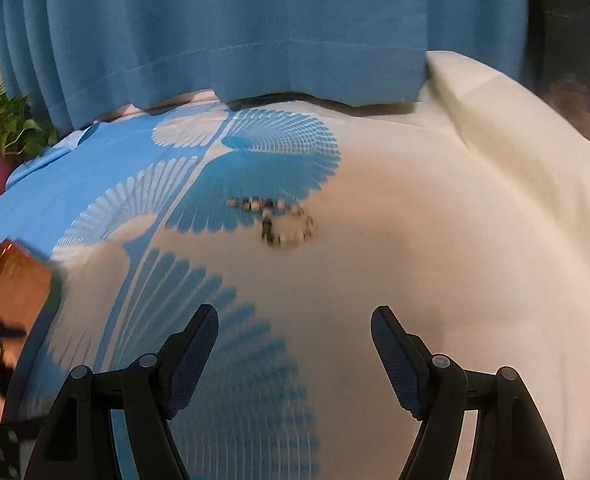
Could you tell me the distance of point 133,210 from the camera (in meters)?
0.236

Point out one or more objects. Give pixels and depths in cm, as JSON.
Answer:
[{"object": "blue curtain", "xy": [251, 18], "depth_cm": 26.4}]

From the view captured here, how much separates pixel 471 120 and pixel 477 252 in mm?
202

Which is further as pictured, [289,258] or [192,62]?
[192,62]

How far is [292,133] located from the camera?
0.313m

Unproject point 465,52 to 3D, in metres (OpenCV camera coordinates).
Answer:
(0.263, -0.287, 0.253)

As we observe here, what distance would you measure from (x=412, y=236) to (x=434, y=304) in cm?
6.2

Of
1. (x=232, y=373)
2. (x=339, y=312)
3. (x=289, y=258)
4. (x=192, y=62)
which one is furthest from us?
(x=192, y=62)

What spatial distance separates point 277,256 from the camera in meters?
0.188

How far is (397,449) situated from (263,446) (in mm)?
73

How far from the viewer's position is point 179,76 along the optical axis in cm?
38.9

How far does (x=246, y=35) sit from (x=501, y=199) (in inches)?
15.64

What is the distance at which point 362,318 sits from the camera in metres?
0.154

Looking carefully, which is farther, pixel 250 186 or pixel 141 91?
pixel 141 91

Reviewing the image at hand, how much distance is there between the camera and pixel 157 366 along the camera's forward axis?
67mm

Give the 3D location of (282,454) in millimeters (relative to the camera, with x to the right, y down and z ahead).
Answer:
(-7, 113, 102)

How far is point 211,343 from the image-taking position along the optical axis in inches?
3.83

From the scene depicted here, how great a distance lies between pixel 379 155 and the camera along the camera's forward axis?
0.900 ft
